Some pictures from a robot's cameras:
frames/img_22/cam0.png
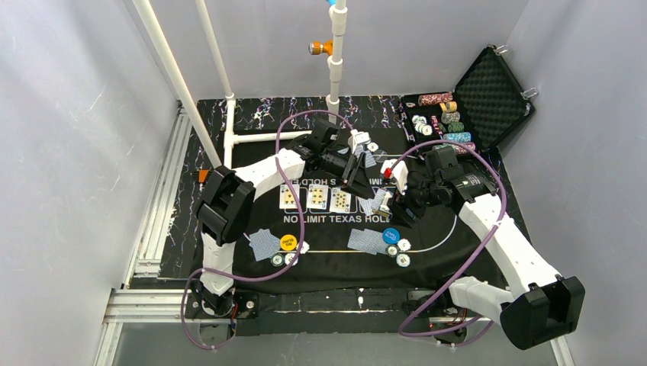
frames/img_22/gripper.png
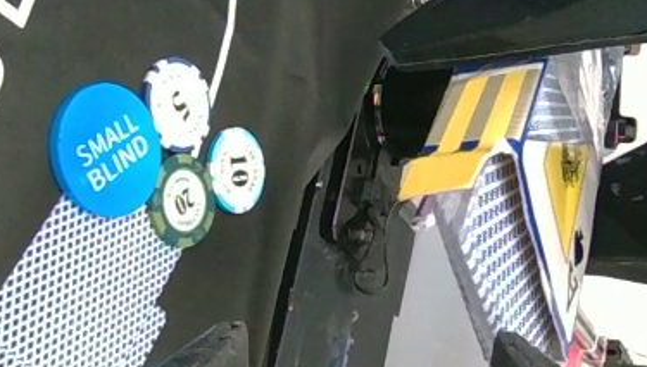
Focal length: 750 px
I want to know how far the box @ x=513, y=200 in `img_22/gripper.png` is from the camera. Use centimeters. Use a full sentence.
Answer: The box @ x=513, y=200 in `img_22/gripper.png` has a depth from the camera of 14.6 cm.
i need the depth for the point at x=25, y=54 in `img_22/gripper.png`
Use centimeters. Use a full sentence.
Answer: Measured from the camera, the point at x=25, y=54 in `img_22/gripper.png` is 26.3 cm away.
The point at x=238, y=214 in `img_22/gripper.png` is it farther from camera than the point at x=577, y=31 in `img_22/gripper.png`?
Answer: Yes
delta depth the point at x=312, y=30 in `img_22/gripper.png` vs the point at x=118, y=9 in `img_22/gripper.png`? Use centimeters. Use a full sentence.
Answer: The range offset of the point at x=312, y=30 in `img_22/gripper.png` beyond the point at x=118, y=9 in `img_22/gripper.png` is 11.9 cm.
